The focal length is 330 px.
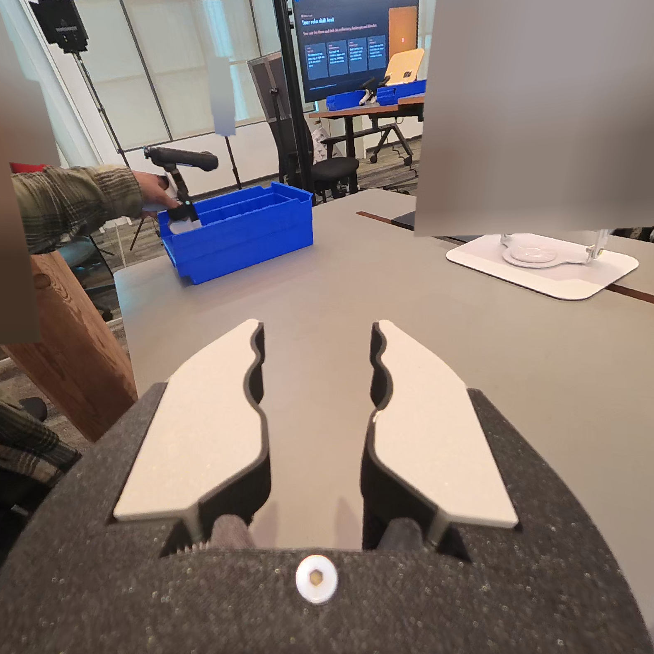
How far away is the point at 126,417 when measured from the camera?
0.078 m

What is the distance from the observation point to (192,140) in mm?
4661

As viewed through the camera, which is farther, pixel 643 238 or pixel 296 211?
pixel 643 238

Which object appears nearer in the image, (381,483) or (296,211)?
(381,483)

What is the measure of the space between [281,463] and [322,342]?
0.181 m

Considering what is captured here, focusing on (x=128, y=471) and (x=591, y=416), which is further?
(x=591, y=416)

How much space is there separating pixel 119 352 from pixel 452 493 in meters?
1.085

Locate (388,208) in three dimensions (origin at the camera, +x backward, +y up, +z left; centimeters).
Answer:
(-87.7, 29.6, -15.5)

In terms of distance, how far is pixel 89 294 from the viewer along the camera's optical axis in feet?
8.079

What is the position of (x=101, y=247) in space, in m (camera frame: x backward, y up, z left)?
(-3.666, 0.852, 2.475)

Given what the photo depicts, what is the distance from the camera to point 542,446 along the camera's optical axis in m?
0.280

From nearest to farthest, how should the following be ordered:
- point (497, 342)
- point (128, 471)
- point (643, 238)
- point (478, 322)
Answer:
point (128, 471)
point (497, 342)
point (478, 322)
point (643, 238)

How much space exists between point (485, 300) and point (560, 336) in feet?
0.346

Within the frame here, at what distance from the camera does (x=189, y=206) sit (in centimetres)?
66.0

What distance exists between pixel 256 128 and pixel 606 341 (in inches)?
221.84

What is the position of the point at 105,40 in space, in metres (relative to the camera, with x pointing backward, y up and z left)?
(-3.909, 3.178, 2.486)

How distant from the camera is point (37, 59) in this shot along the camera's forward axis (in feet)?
11.246

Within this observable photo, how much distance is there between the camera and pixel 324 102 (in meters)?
5.182

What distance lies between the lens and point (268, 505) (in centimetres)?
26.7

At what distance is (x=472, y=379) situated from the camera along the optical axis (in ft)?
1.160

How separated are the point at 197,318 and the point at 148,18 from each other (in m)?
5.296

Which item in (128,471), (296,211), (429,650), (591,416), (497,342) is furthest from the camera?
(296,211)

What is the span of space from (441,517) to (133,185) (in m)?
0.701
